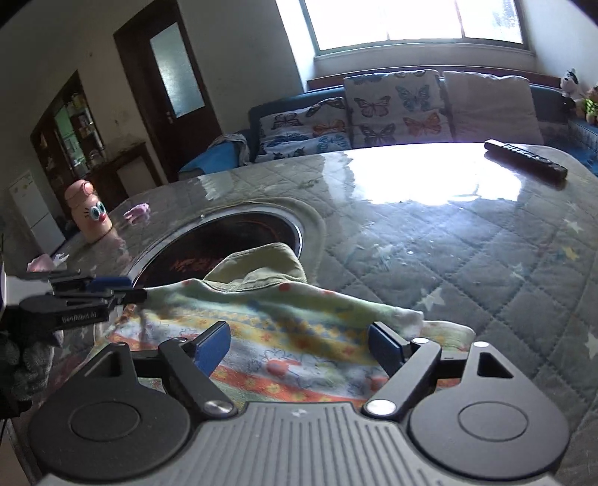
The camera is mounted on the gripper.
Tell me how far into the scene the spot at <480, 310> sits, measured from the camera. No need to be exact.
17 cm from the camera.
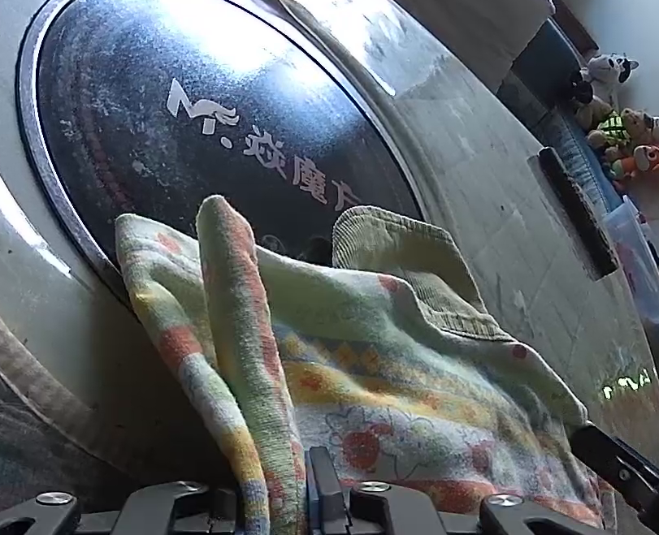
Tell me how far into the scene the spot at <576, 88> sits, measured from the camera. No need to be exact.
206 cm from the camera.
